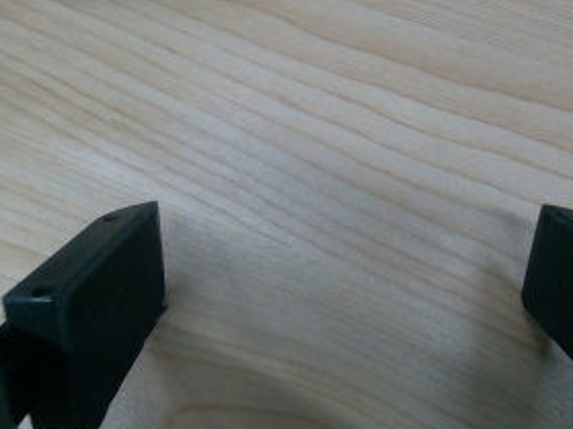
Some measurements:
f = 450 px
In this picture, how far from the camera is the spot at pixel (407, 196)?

11.2 cm

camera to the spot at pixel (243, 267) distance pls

10.4 cm

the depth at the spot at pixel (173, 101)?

12.7 cm

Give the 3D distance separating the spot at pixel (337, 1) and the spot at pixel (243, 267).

9.6 cm

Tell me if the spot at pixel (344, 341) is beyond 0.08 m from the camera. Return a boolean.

true

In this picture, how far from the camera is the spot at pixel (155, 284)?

9.1 cm

